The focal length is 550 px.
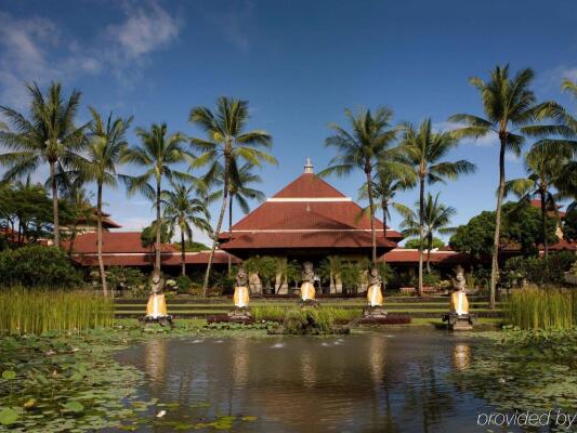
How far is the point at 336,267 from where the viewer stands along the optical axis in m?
30.8

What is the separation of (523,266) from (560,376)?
1049 inches

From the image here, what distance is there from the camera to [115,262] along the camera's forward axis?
45049 millimetres

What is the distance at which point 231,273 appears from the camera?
3249 cm

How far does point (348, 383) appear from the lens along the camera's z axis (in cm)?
765

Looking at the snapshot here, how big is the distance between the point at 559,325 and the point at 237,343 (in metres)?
8.54

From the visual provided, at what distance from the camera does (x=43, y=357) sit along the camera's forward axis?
9.77m

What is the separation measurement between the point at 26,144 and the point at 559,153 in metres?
26.8

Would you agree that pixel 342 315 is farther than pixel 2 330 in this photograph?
Yes

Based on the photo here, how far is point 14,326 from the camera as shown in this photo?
13.5 m

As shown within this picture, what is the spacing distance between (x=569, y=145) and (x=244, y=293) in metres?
16.8

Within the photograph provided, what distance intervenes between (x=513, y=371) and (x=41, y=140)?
27.9 m

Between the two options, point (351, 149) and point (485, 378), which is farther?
point (351, 149)

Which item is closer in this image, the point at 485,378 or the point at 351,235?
the point at 485,378

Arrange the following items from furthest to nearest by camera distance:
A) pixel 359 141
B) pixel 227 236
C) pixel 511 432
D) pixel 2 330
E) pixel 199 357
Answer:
pixel 227 236, pixel 359 141, pixel 2 330, pixel 199 357, pixel 511 432

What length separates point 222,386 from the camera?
7.47 meters

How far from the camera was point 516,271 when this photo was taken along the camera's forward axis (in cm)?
3356

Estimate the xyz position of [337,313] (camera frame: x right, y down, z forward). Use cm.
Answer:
(165, 329, 1865)

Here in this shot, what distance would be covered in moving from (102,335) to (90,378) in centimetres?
603

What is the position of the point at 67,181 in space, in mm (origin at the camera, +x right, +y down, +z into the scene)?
(-12143, -1935, 30596)

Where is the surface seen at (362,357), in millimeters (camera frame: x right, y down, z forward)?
(1395, 2676, 10408)

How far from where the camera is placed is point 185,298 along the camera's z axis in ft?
98.3

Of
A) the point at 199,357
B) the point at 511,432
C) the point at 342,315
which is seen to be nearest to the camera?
the point at 511,432
